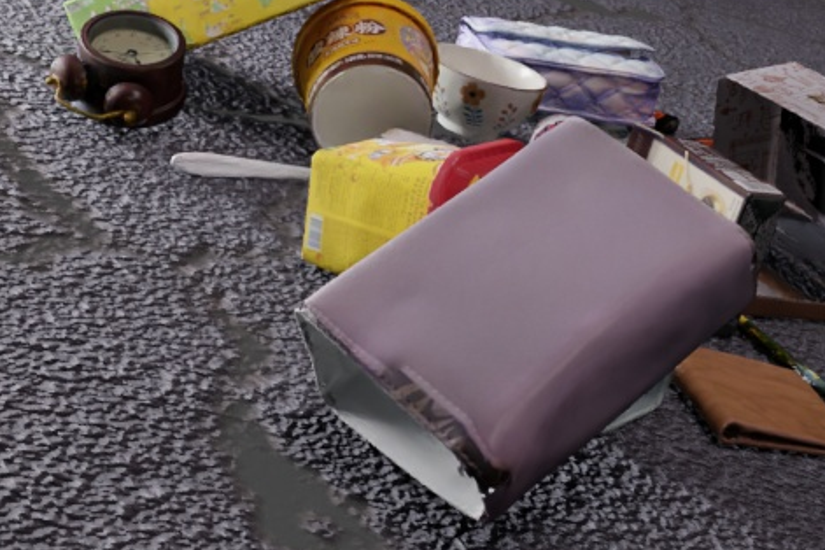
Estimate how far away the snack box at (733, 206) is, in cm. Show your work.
Edges: (630, 128), (767, 311)
Real size ≈ 16.5 cm
Size in pixels = √((767 − 630)² + (311 − 128)²) = 229 px
Focal length ≈ 1610 px
Distance from the camera = focal length × real size / size in pixels = 1610 × 16.5 / 229 = 116.0 cm
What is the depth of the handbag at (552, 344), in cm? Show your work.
Edges: (360, 438), (671, 181)
Real size ≈ 20.9 cm
Size in pixels = √((671 − 360)² + (438 − 181)²) = 403 px
Distance from the camera = focal length × real size / size in pixels = 1610 × 20.9 / 403 = 83.5 cm
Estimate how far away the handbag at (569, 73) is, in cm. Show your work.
Edges: (456, 40), (664, 74)
Real size ≈ 20.6 cm
Size in pixels = √((664 − 456)² + (74 − 40)²) = 211 px
Distance from the camera = focal length × real size / size in pixels = 1610 × 20.6 / 211 = 157.2 cm
